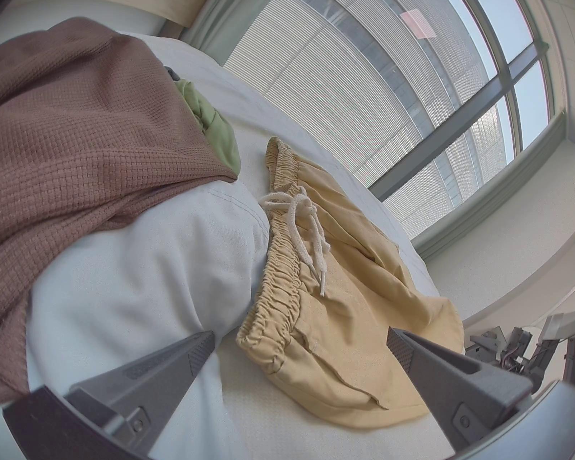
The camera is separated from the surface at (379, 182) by 1376 mm.
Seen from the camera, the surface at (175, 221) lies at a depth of 72 mm.
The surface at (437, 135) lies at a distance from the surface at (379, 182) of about 596 mm.
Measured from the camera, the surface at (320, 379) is 92 mm away.
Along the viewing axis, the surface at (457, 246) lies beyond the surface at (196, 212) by 1429 mm.
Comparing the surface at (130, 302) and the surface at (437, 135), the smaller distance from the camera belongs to the surface at (130, 302).
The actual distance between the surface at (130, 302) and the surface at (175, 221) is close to 37 mm.
